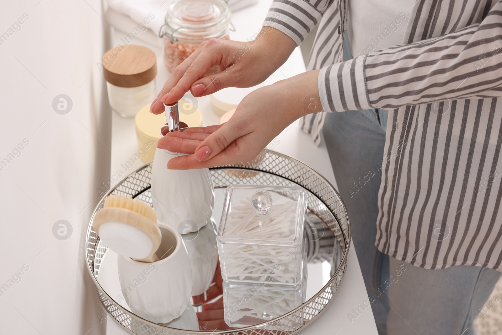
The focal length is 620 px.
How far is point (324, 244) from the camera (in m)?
0.804
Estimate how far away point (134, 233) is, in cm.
57.7
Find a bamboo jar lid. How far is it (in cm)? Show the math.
Pixel: (129, 66)
Edges: (103, 67), (156, 65)
Span in the image = √((156 − 103)² + (67 − 65)²) = 53 px
Actual span ≈ 8.5 cm
Distance from the camera = focal length × actual span ÷ span in the image = 620 × 8.5 ÷ 53 = 99.4 cm
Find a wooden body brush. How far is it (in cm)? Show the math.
Pixel: (128, 228)
Edges: (104, 204), (158, 257)
Span in the image = √((158 − 104)² + (257 − 204)²) = 76 px
Actual span ≈ 7.1 cm
Distance from the camera = focal length × actual span ÷ span in the image = 620 × 7.1 ÷ 76 = 57.9 cm
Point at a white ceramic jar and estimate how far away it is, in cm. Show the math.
Pixel: (158, 281)
Edges: (145, 318), (175, 230)
Span in the image = √((175 − 145)² + (318 − 230)²) = 93 px
Actual span ≈ 9.8 cm
Distance from the camera = focal length × actual span ÷ span in the image = 620 × 9.8 ÷ 93 = 65.3 cm
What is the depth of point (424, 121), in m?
0.772
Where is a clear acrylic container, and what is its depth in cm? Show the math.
Pixel: (262, 237)
Edges: (261, 288), (264, 186)
Span in the image = √((264 − 261)² + (288 − 186)²) = 102 px
Actual span ≈ 11.7 cm
Distance from the camera = focal length × actual span ÷ span in the image = 620 × 11.7 ÷ 102 = 71.1 cm
